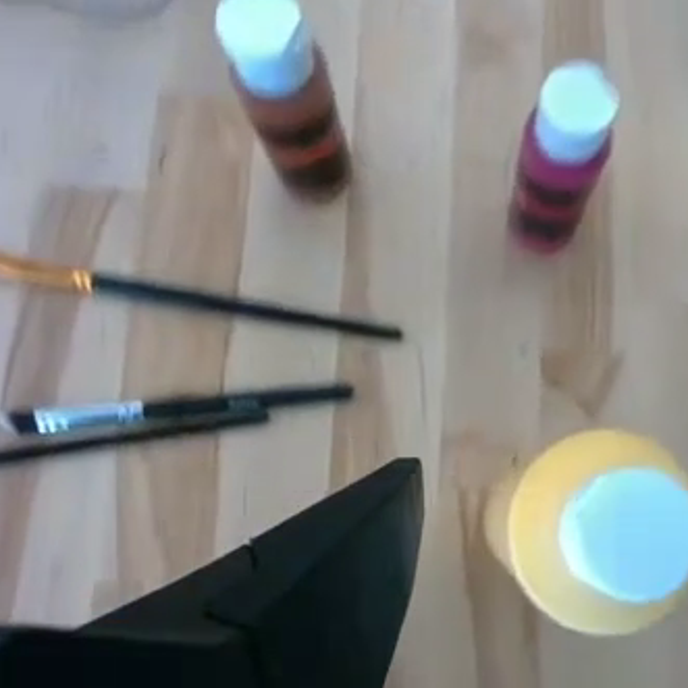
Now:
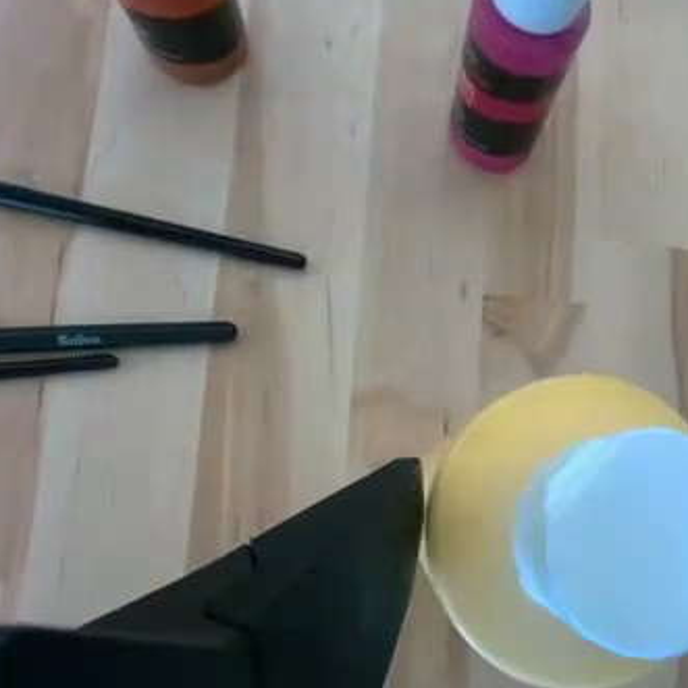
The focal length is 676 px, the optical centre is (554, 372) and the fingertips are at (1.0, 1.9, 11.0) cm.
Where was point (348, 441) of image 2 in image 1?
[439, 473]
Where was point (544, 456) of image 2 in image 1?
[572, 488]
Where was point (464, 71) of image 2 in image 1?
[517, 184]
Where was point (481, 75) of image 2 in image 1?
[530, 188]
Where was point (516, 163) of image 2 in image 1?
[561, 245]
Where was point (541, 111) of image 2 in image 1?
[578, 211]
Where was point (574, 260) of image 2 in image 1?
[614, 320]
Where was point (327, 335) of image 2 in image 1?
[420, 391]
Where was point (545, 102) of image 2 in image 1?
[581, 204]
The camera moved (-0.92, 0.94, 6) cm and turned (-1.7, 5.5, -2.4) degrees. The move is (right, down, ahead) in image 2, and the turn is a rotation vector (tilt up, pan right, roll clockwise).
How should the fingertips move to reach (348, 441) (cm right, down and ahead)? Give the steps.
Match in image 1: (439, 473)
Lens distortion: small, but the parallax is too slight for a reliable depth
Depth ~ 22.9 cm
Right of the camera = (x - centre x) * depth / focal length = (348 - 554) * 22.9 / 676 = -7.0 cm
Down from the camera = (y - centre y) * depth / focal length = (441 - 372) * 22.9 / 676 = 2.3 cm
Offset = (right, down, depth) - fingertips = (-7.0, 2.3, 22.9) - (1.0, 1.9, 11.0) = (-8.0, 0.4, 11.9) cm
If I closed now, would that point be between the fingertips? no
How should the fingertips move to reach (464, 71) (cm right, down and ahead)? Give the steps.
Match in image 1: (517, 184)
Lens distortion: small
Corrected for the turn = (517, 184) rotated by (1.7, -5.5, 2.4) degrees = (459, 158)
Parallax in y = 158 - 71 = 87 px
Pixels from centre = 158 - 372 = -214 px
Depth = (focal length * move down - pixels from centre * move ahead) / parallax = (676 * 0.94 - (-214) * 6) / 87 = (635.44 - (-1284)) / 87 = 1919.44 / 87 = 22.1 cm
Right of the camera = (x - centre x) * depth / focal length = (464 - 554) * 22.1 / 676 = -2.9 cm
Down from the camera = (y - centre y) * depth / focal length = (71 - 372) * 22.1 / 676 = -9.8 cm
Offset = (right, down, depth) - fingertips = (-2.9, -9.8, 22.1) - (1.0, 1.9, 11.0) = (-3.9, -11.7, 11.1) cm
If I closed now, would that point be between the fingertips? no
